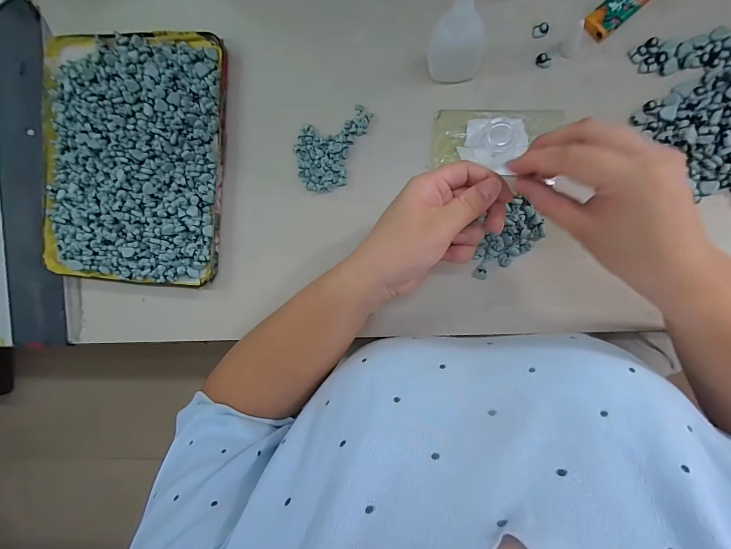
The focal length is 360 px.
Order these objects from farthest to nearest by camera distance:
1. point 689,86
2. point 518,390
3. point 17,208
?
point 17,208 > point 689,86 > point 518,390

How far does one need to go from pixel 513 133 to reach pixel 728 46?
17.2cm

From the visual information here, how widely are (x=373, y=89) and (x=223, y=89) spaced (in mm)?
148

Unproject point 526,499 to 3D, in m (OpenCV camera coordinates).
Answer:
(0.083, 0.116, 0.186)

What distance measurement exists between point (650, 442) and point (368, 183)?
10.84 inches

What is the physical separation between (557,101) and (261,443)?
377 mm

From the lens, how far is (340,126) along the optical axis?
34.2 centimetres

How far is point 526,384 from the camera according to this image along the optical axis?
244mm

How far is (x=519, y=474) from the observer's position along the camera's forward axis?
0.198 m

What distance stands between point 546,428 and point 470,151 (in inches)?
8.88

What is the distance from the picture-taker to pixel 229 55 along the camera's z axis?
0.355m

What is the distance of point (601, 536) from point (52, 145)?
1.828 ft

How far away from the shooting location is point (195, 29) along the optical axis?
35.3 cm

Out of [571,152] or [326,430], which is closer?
[571,152]

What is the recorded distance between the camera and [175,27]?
35.7 cm

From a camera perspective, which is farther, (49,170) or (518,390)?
(49,170)

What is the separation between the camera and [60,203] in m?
0.382

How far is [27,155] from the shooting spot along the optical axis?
45.7 cm

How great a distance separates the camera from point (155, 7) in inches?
14.37

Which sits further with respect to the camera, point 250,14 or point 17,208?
point 17,208

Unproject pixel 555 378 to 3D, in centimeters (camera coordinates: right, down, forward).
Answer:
(12.8, 7.0, 24.2)

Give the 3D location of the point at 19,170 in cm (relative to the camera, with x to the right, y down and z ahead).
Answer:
(-42.4, -12.8, 44.3)

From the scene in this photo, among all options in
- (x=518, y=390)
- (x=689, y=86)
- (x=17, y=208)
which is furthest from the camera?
(x=17, y=208)
